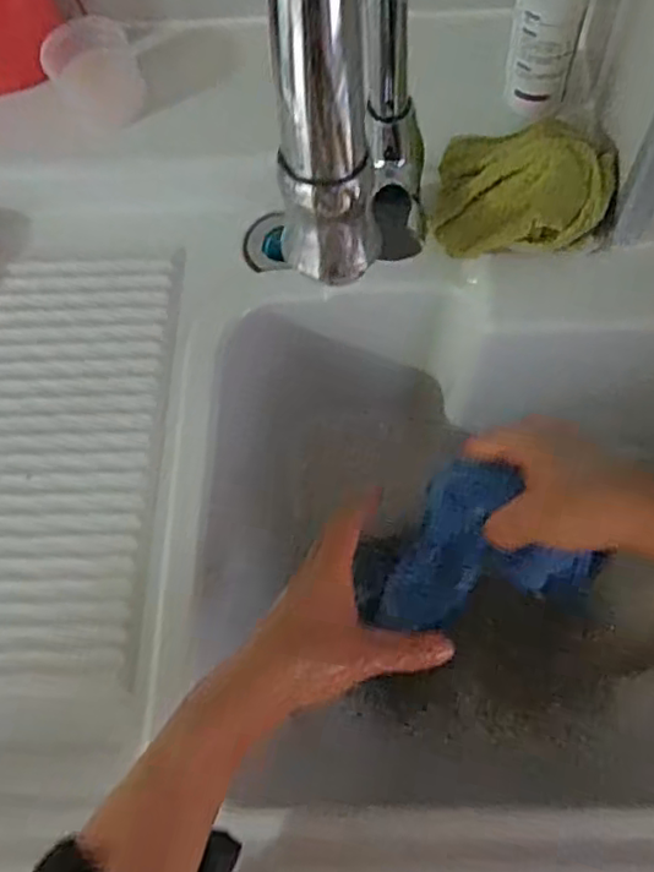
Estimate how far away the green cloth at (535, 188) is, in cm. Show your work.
Opposite edges: (433, 189), (617, 188)
True size ≈ 13.0 cm
Size in pixels = sqrt((617 - 433)^2 + (189 - 188)^2) = 184 px
Focal length ≈ 710 px
Depth = focal length * true size / size in pixels = 710 * 13.0 / 184 = 50.2 cm
